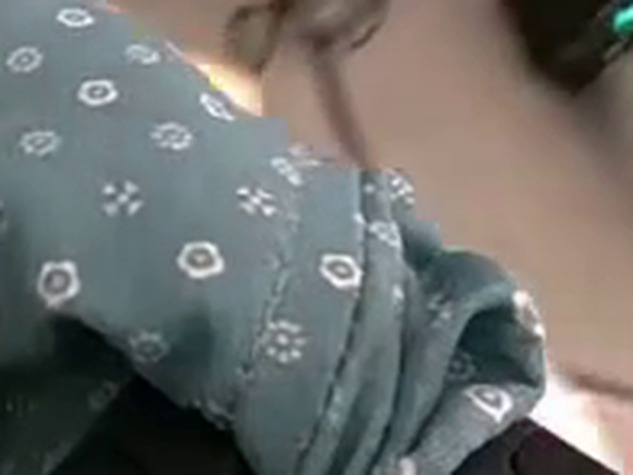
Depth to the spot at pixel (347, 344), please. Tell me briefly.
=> 8.1 cm or so.
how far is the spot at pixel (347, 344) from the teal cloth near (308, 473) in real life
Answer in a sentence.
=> I'd say 1.1 cm.
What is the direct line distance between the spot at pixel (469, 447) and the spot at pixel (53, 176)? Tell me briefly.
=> approx 4.0 cm
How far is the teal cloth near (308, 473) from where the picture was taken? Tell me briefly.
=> 7.5 cm or so.
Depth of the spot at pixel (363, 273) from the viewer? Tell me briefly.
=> 8.6 cm.
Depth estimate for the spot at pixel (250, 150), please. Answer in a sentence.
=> It's 9.2 cm away.
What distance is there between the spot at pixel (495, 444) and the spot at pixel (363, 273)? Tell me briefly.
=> About 1.7 cm.
